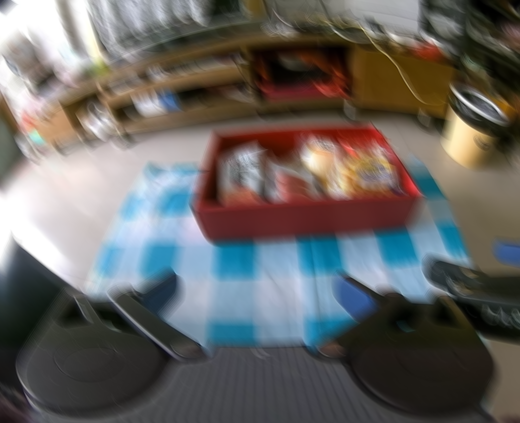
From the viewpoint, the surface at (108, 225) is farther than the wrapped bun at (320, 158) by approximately 17.0 in.
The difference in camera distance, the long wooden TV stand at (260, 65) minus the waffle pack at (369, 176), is 19.8 in.
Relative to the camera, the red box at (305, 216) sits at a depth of 11.2 in.
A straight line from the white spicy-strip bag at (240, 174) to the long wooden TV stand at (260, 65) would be 27.3 in long.
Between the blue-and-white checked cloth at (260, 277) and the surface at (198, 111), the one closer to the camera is the blue-and-white checked cloth at (260, 277).
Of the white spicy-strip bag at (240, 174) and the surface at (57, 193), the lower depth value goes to the white spicy-strip bag at (240, 174).
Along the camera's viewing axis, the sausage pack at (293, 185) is 12.4 in out.
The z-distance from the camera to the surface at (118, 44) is 31.6 in.
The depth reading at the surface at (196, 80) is 30.9 in.
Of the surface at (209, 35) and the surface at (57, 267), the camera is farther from the surface at (209, 35).
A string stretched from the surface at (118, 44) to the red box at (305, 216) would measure 49.2 in.
